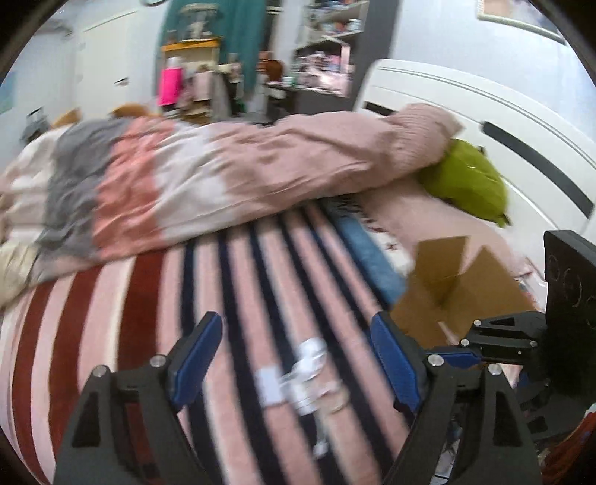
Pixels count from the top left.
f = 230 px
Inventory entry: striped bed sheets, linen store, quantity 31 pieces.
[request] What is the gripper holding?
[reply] Nothing
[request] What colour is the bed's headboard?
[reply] White with dark strips
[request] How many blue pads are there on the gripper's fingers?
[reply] There are two blue pads on the gripper's fingers.
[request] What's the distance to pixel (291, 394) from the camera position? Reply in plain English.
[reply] Looking through the camera, pixel (291, 394) is about 25.2 centimetres away.
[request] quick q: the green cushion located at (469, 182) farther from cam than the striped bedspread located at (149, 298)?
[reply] yes
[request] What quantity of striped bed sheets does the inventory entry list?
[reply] 31 pieces
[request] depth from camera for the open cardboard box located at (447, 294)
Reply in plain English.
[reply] Relative to the camera, the open cardboard box located at (447, 294) sits at a depth of 34.3 centimetres.
